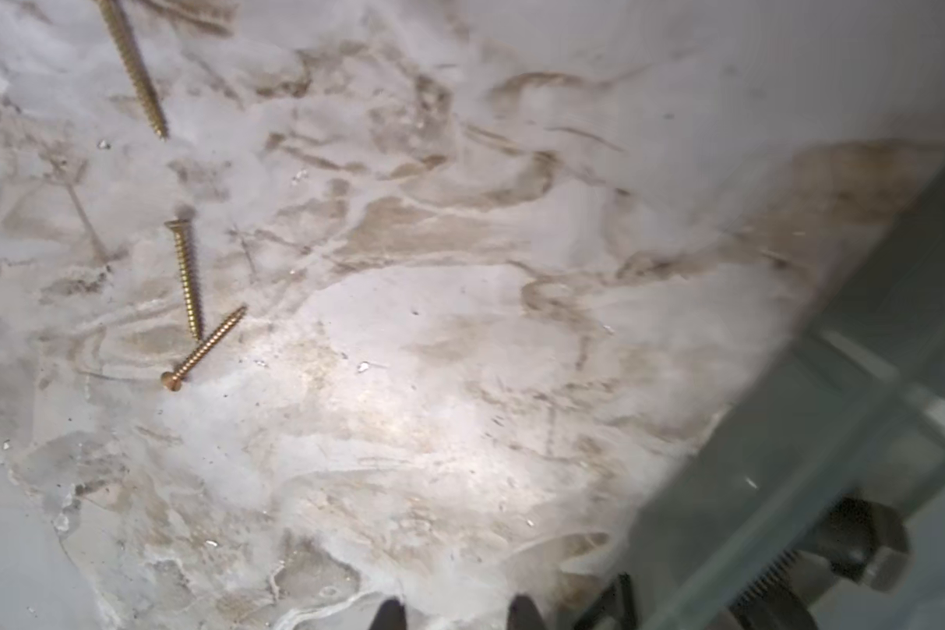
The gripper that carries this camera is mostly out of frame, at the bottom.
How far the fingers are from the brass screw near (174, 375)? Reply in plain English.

The brass screw near (174, 375) lies roughly 13.3 centimeters from the fingertips.

